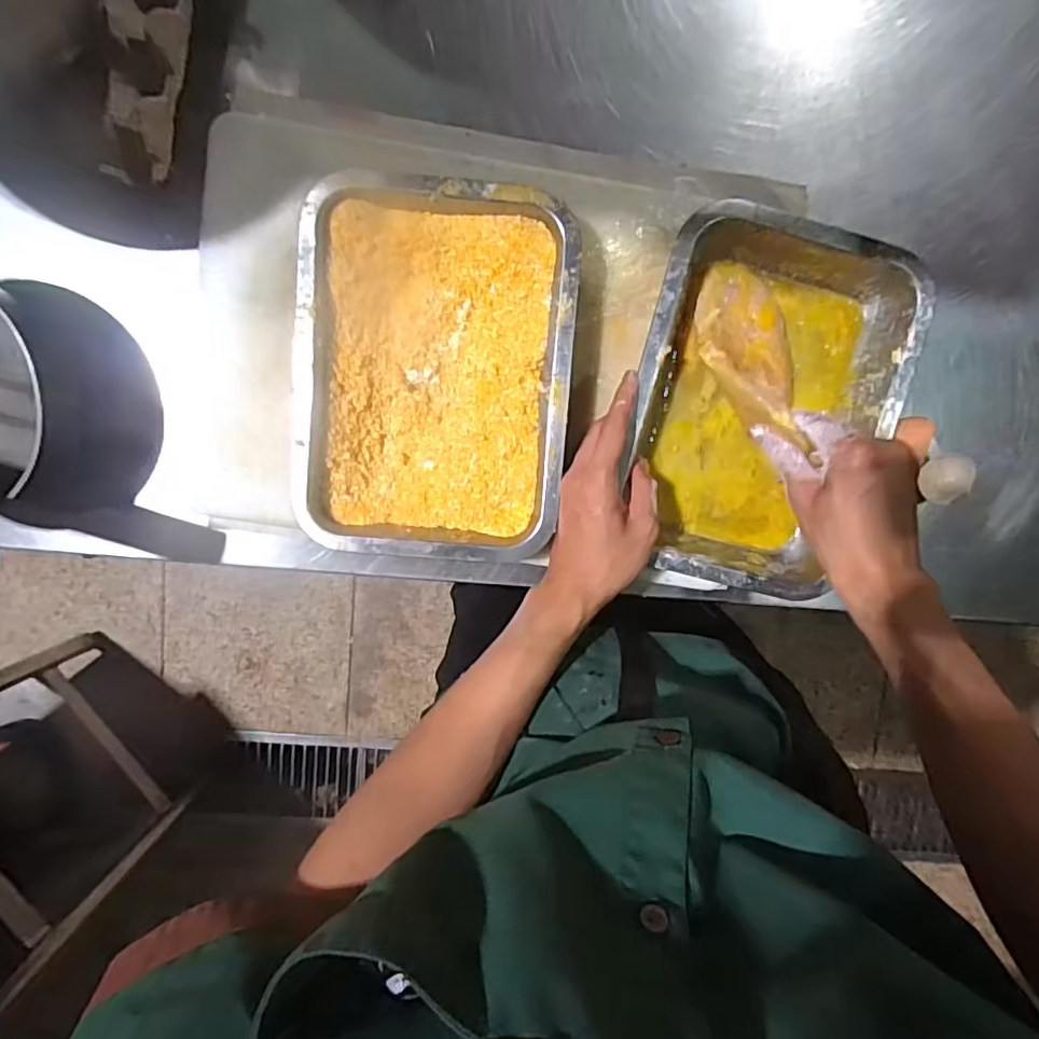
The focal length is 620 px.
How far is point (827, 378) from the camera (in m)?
0.447
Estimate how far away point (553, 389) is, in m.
0.435
